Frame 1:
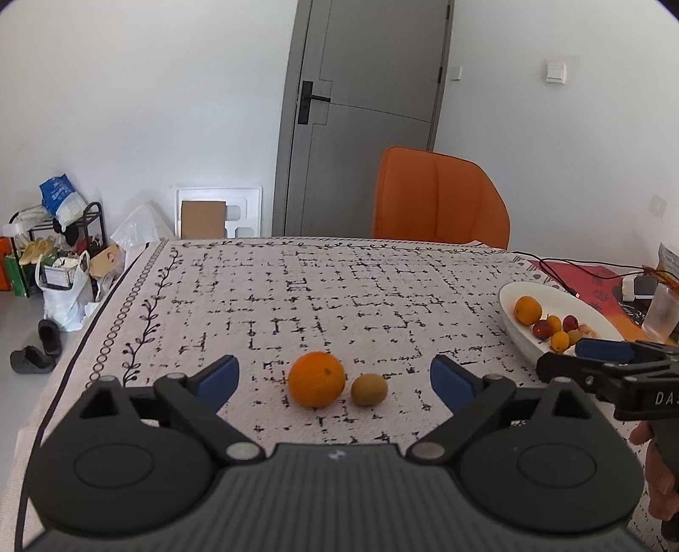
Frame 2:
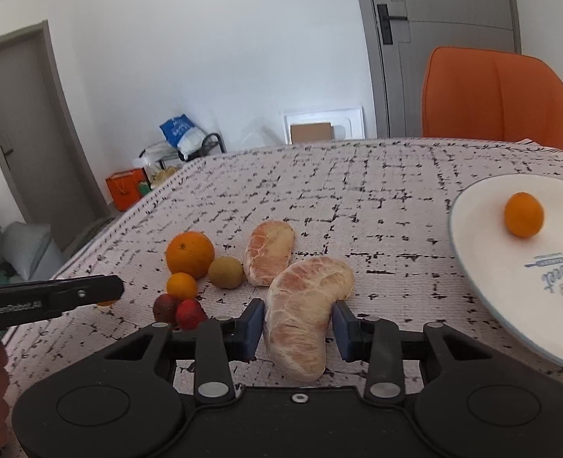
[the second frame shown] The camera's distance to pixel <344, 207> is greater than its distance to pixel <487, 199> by 3.2 inches.
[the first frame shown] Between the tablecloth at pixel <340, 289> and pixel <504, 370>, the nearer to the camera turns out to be pixel <504, 370>.
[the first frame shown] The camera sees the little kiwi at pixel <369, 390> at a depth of 8.9 inches.
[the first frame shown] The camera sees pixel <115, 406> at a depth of 2.7 inches.
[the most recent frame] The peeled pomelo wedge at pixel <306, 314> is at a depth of 4.9 inches.
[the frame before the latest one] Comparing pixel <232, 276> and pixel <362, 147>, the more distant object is pixel <362, 147>.
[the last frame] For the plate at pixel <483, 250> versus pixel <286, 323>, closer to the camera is pixel <286, 323>.
